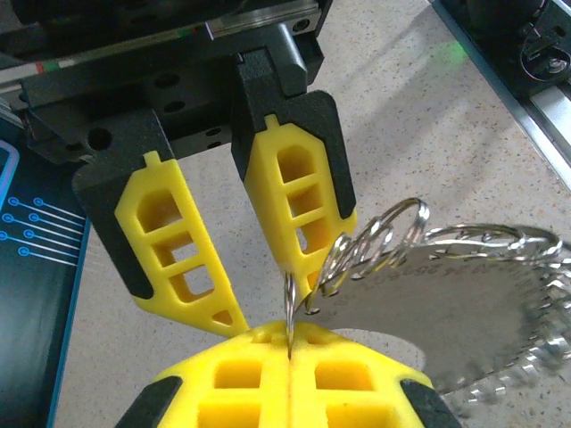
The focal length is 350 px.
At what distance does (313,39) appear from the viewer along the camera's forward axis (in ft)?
0.409

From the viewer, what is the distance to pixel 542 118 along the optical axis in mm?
302

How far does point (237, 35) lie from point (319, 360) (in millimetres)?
86

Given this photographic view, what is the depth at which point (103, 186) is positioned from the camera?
0.288ft

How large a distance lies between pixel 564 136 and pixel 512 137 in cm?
3.7

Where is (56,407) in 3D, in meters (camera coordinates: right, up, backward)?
(-0.359, -0.305, -0.539)

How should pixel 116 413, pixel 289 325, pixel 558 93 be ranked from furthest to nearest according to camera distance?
pixel 116 413 → pixel 558 93 → pixel 289 325

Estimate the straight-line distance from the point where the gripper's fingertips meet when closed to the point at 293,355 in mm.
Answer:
22

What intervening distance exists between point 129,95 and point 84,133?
0.016m

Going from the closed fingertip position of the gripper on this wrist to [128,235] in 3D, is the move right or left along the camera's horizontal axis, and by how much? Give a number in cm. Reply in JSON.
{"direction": "left", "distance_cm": 4.3}

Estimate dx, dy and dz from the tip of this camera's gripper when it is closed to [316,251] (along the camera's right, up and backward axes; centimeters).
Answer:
(0.9, 2.2, -1.9)

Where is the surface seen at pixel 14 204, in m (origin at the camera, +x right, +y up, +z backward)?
(-0.504, 0.017, -0.639)

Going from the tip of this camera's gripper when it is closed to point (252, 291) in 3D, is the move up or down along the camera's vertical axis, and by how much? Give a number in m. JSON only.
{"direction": "down", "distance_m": 0.056}

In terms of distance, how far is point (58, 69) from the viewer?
0.085 meters

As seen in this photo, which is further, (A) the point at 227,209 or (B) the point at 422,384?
(A) the point at 227,209

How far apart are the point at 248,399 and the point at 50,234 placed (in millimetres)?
763

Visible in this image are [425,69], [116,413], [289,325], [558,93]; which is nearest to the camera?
[289,325]

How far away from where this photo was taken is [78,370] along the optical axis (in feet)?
1.755

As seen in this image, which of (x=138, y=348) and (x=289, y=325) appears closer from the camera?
(x=289, y=325)

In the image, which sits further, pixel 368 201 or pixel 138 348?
pixel 138 348

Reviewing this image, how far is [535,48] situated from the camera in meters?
0.316

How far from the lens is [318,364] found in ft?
0.230

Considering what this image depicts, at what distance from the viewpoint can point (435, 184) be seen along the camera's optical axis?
33.2 cm

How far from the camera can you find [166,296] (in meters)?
0.097

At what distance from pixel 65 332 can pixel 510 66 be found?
0.759m

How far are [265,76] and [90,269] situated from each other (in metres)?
0.659

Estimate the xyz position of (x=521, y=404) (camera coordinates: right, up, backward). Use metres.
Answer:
(0.162, -0.131, -0.236)
